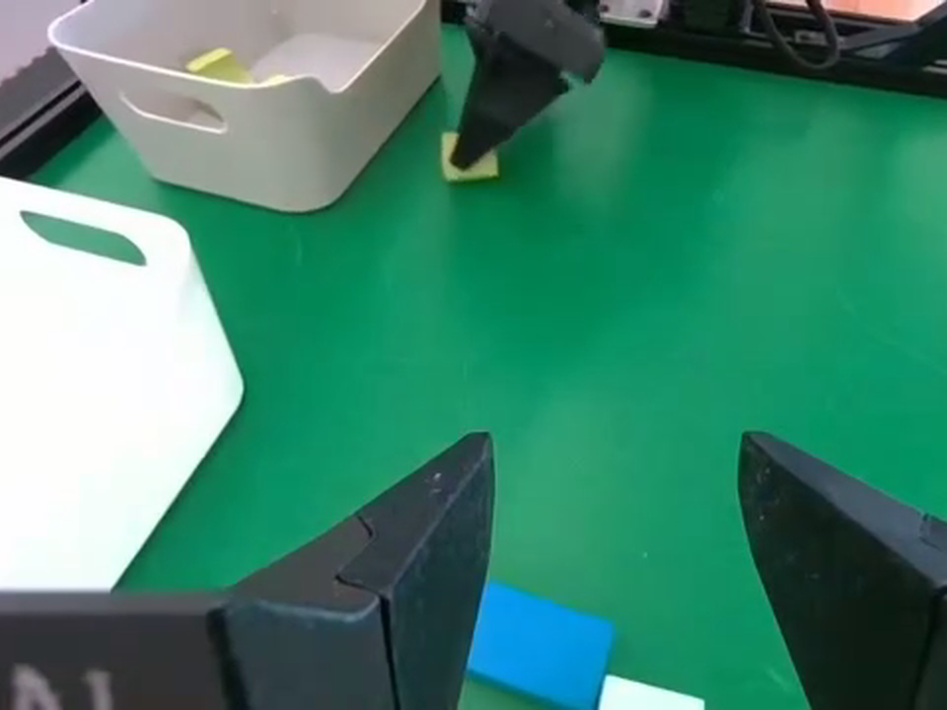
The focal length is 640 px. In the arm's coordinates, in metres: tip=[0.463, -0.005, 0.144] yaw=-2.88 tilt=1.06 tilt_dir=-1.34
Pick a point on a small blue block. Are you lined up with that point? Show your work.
Small blue block: at (541, 643)
Going straight down, the gripper lands at: (571, 674)
Error right in the image ≈ -0.010 m
Error up in the image ≈ 0.009 m
Image right, in the arm's axes = (cos(yaw), sin(yaw)) = (cos(-2.88), sin(-2.88)) = (-0.966, -0.259)
Image up, in the arm's axes = (-sin(yaw), cos(yaw)) = (0.259, -0.966)
Move = error right · image right + error up · image up = -0.010 · (-0.966, -0.259) + 0.009 · (0.259, -0.966) = (0.012, -0.006) m
Goal = tip + move = (0.463, -0.005) + (0.012, -0.006) = (0.475, -0.011) m
Length of the move = √(0.012² + (-0.006)²) = 0.013 m
Lined up (within 0.02 m)? 0.013 < 0.02, so yes
